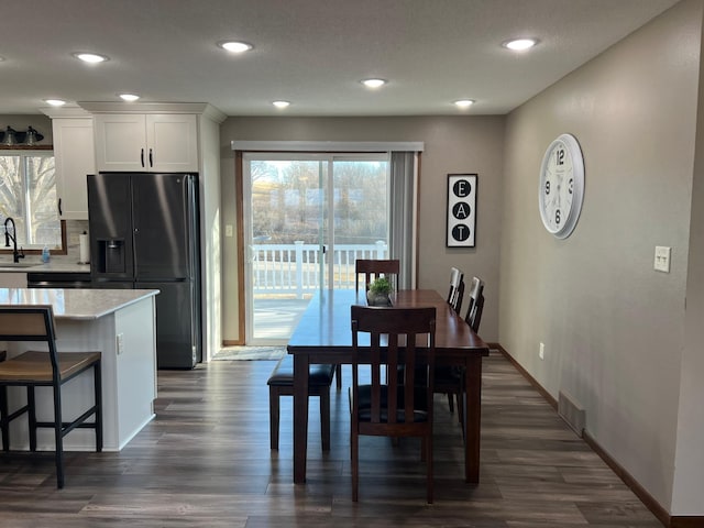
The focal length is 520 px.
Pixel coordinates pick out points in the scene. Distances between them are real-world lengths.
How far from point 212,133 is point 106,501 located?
3457 mm

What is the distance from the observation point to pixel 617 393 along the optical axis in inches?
111

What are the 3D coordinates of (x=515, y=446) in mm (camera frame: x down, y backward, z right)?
(1115, -3174, 1000)

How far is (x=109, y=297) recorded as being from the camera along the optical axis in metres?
3.32

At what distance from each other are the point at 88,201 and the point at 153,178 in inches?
24.8

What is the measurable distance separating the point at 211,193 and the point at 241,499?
315 cm

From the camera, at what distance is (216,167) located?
16.9ft

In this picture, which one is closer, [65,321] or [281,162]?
[65,321]

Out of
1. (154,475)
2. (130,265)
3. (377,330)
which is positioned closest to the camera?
(377,330)

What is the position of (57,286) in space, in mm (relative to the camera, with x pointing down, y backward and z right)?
(203, -4676, -2654)

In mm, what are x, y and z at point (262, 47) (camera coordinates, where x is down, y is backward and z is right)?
(-1236, -2965, -513)

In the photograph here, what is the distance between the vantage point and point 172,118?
468 centimetres

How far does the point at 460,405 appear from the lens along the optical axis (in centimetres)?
327

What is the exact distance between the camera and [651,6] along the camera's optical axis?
2346mm

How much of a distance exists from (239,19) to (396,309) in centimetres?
160

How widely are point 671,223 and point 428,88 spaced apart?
85.7 inches

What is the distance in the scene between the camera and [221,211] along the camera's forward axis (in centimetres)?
530

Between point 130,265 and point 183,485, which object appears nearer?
point 183,485

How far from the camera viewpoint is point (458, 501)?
2.56 meters

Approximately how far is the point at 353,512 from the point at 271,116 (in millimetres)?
3874

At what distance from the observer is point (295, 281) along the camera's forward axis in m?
5.52

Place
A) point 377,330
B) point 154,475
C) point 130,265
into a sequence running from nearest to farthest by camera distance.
point 377,330 < point 154,475 < point 130,265
